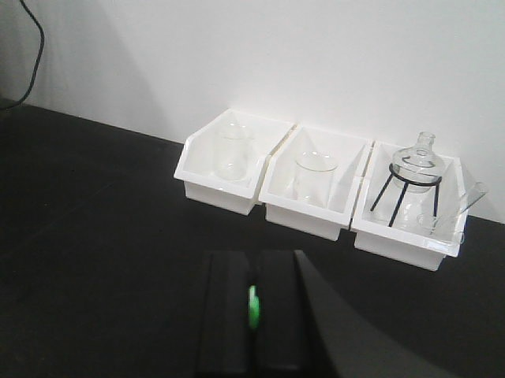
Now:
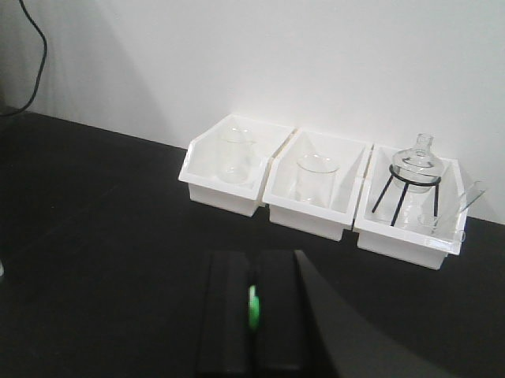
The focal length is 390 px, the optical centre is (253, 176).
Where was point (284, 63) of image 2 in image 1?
[283, 58]
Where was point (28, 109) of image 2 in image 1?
[24, 102]
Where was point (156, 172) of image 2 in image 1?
[153, 168]
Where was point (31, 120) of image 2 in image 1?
[28, 114]
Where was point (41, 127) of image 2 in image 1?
[38, 120]
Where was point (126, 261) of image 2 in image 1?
[120, 259]
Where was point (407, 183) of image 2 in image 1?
[407, 182]
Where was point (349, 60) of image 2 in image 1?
[350, 55]
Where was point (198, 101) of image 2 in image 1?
[196, 96]
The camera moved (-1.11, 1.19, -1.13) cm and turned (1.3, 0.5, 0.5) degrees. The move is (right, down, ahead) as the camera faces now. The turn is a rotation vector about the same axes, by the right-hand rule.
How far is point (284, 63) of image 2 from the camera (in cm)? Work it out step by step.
Match in image 1: (283, 58)
Lens distortion: small
Corrected for the turn = (283, 58) rotated by (-1.3, -0.5, -0.5) degrees = (278, 67)
Disparity in x = 278 − 284 = -6 px, too small to triangulate
Estimated depth ≈ 79.1 cm
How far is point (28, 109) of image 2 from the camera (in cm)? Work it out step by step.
Match in image 1: (24, 102)
Lens distortion: small
Corrected for the turn = (24, 102) rotated by (-1.3, -0.5, -0.5) degrees = (20, 113)
Disparity in x = 20 − 28 = -8 px, too small to triangulate
Estimated depth ≈ 108.8 cm
